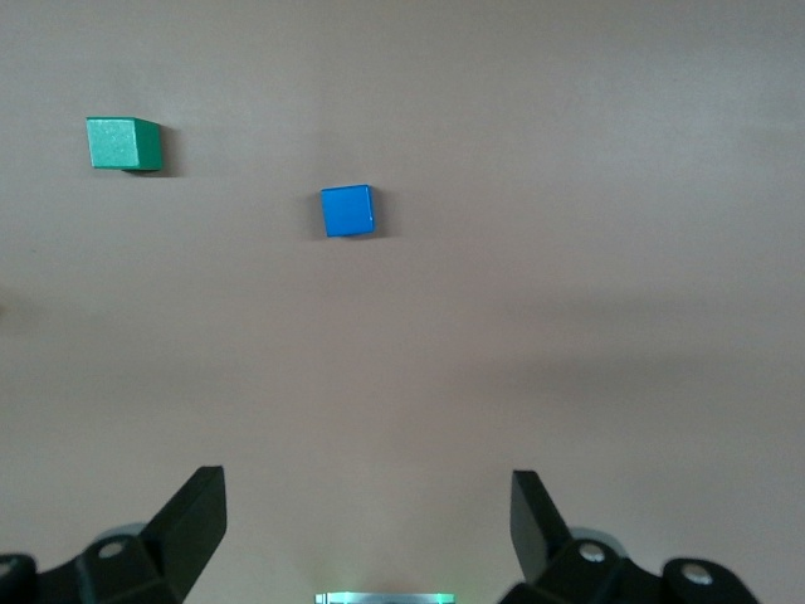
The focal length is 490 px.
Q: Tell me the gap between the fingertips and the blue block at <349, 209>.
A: 379 mm
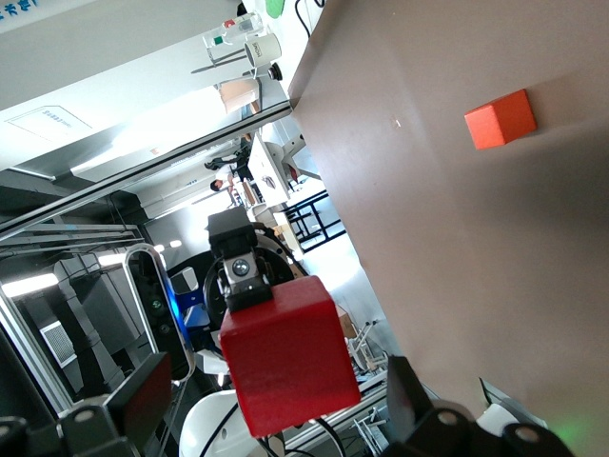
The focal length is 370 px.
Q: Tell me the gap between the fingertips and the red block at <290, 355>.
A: 8 mm
